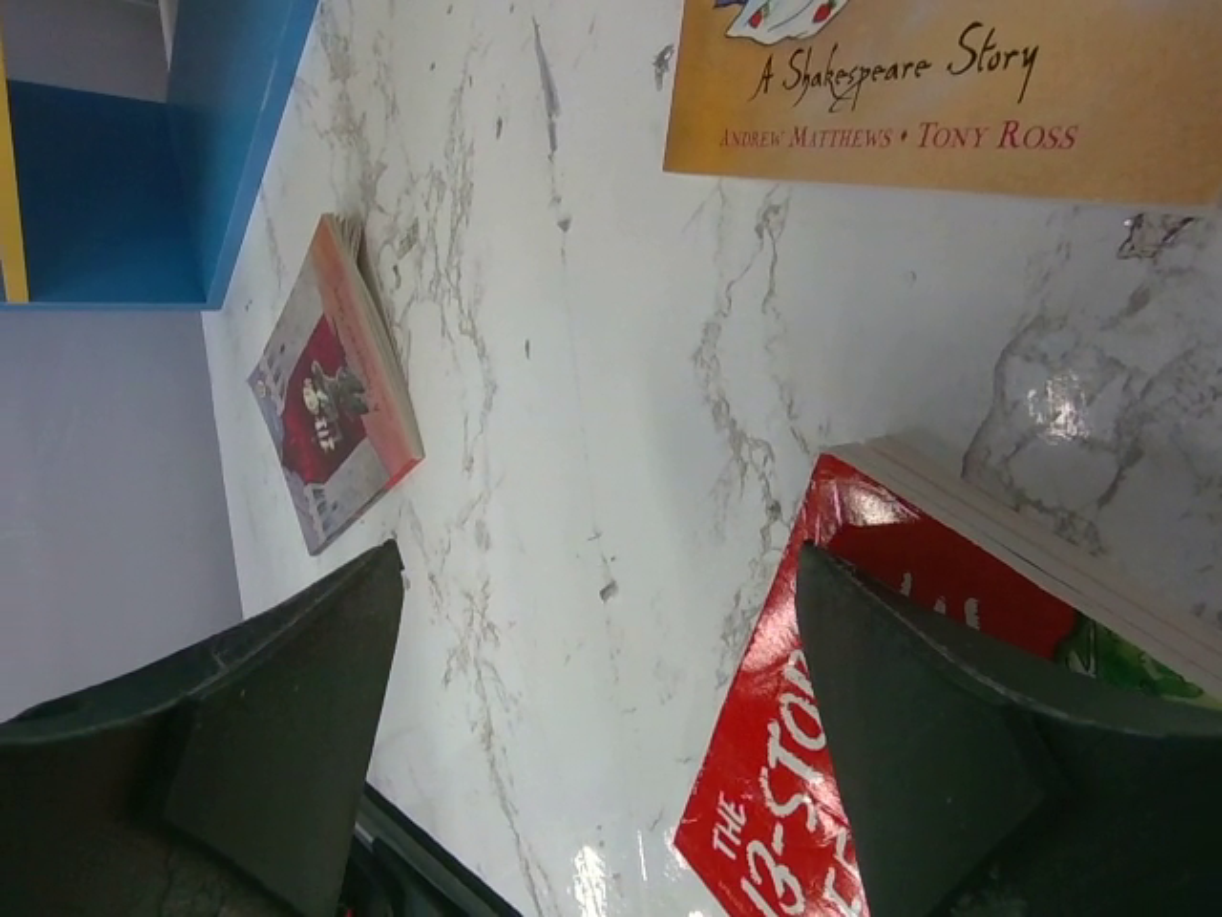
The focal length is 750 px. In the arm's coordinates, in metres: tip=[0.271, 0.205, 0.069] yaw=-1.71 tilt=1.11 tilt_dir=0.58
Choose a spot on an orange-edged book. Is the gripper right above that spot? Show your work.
Orange-edged book: pixel (329, 383)
Where the gripper would land: (783, 525)
Offset right in the image ≈ -0.296 m
Offset up in the image ≈ 0.030 m
Image right, in the arm's axes = (cos(yaw), sin(yaw)) = (cos(-1.71), sin(-1.71)) = (-0.139, -0.990)
Image up, in the arm's axes = (-sin(yaw), cos(yaw)) = (0.990, -0.139)
Move = offset right × image right + offset up × image up = -0.296 × (-0.139, -0.990) + 0.030 × (0.990, -0.139) = (0.071, 0.289) m
Goal = tip + move = (0.271, 0.205) + (0.071, 0.289) = (0.342, 0.494) m
Length of the move = √(0.071² + 0.289²) = 0.298 m
Lined up (within 0.02 m)? 0.298 ≥ 0.02, so no
